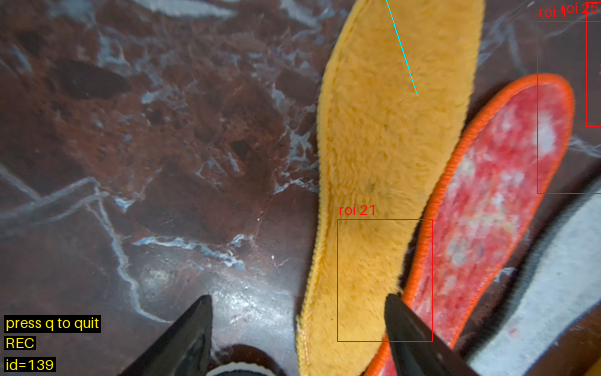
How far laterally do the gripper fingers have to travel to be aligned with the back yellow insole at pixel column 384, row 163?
right: 44 millimetres
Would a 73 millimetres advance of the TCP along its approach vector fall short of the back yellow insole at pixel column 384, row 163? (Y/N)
N
